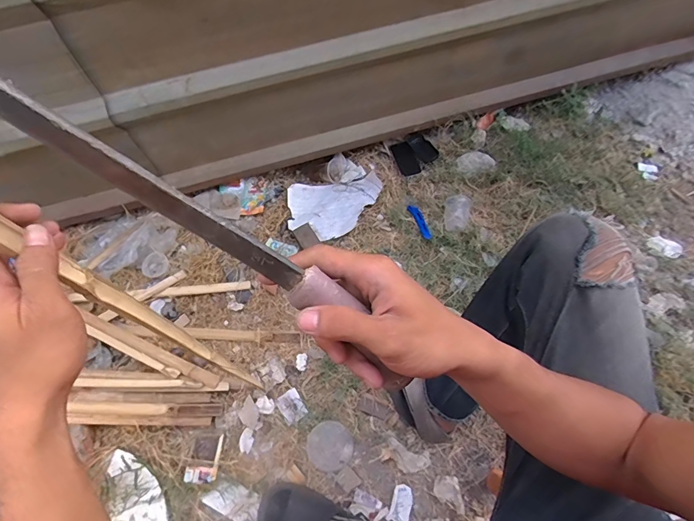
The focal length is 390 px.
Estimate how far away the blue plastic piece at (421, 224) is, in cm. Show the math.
Opposite edges: (410, 204), (430, 240)
Physical size ≈ 10.9 cm
Size in pixels = √((430 - 410)² + (240 - 204)²) = 41 px
Distance = focal length · physical size / size in pixels = 390 · 10.9 / 41 = 103.7 cm
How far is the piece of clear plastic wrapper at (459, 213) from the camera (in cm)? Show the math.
Opposite edges: (457, 194), (457, 231)
Physical size ≈ 9.8 cm
Size in pixels = 231 - 194 = 37 px
Distance = focal length · physical size / size in pixels = 390 · 9.8 / 37 = 103.3 cm
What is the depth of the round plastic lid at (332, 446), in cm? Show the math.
Opposite edges: (330, 420), (330, 472)
Physical size ≈ 11.2 cm
Size in pixels = 472 - 420 = 52 px
Distance = focal length · physical size / size in pixels = 390 · 11.2 / 52 = 84.0 cm
